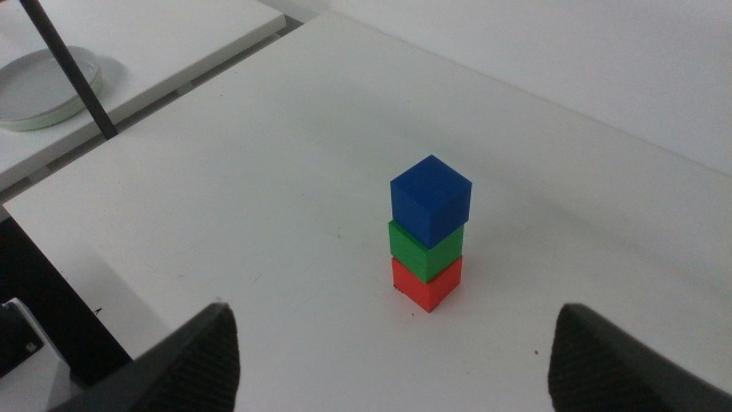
In the gripper's forward direction, the gap from the tips to the green cube seen at (426, 261) measures three hundred eighteen millimetres.
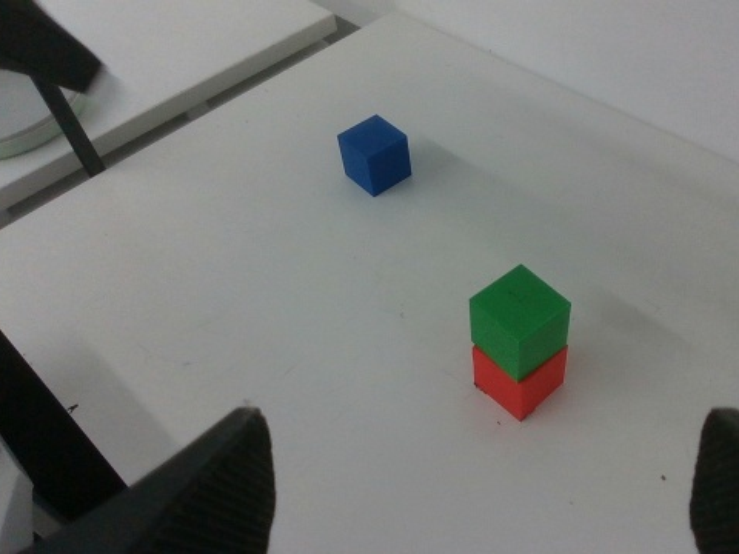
In the gripper's forward direction, the gap from the tips to the green cube measures three hundred thirty-three millimetres.
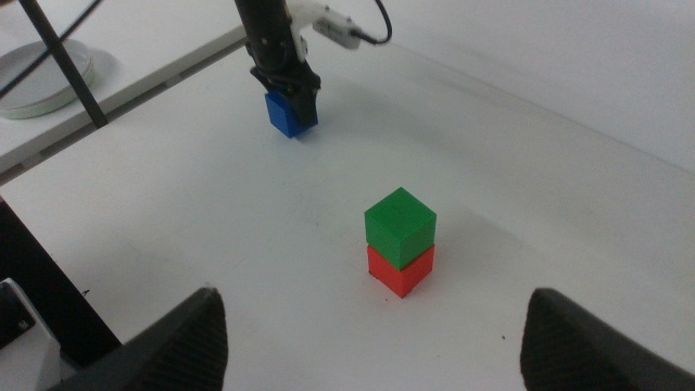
In the gripper's forward direction, the gap from the tips to the green cube measures three hundred thirty-one millimetres.
